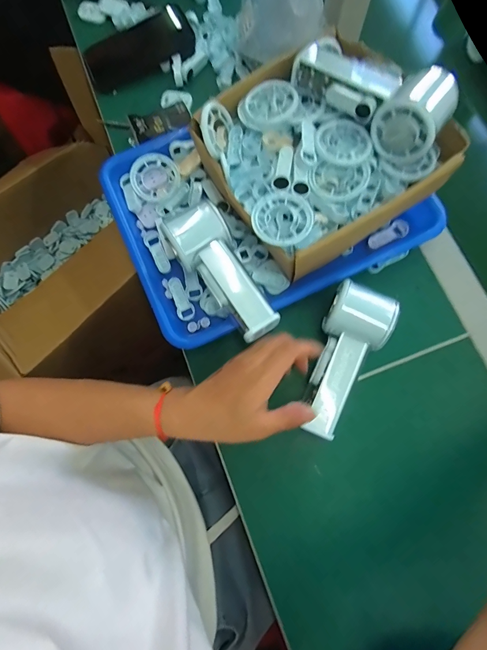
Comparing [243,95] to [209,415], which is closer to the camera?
[209,415]

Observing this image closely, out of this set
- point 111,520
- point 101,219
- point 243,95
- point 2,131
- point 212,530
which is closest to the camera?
point 111,520

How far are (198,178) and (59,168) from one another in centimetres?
46.2

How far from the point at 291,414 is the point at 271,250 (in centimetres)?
15.0

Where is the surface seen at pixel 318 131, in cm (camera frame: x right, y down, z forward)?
(7.5, -19.2, 32.9)

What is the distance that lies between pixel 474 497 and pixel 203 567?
308 millimetres

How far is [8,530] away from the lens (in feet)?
0.67

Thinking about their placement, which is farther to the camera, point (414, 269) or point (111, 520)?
point (414, 269)

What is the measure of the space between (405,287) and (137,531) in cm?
36.4

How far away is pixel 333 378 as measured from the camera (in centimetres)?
32.3

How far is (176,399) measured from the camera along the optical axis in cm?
30.2

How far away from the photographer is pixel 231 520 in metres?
0.39

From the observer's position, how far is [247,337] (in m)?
0.31

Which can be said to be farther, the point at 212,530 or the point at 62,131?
the point at 62,131

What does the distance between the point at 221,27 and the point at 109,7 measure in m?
0.17

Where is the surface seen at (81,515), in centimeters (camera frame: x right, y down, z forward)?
(-12.4, 14.6, 25.3)

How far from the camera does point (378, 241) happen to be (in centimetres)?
37.5

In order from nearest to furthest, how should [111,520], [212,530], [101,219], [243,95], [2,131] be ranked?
[111,520] → [243,95] → [212,530] → [101,219] → [2,131]

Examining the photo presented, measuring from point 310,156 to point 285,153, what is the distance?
0.03 meters

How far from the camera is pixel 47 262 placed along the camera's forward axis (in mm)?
797

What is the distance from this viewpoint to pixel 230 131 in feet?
1.15

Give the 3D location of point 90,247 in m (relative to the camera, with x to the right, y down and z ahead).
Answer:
(-0.305, -0.153, 0.658)

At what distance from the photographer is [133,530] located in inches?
11.14
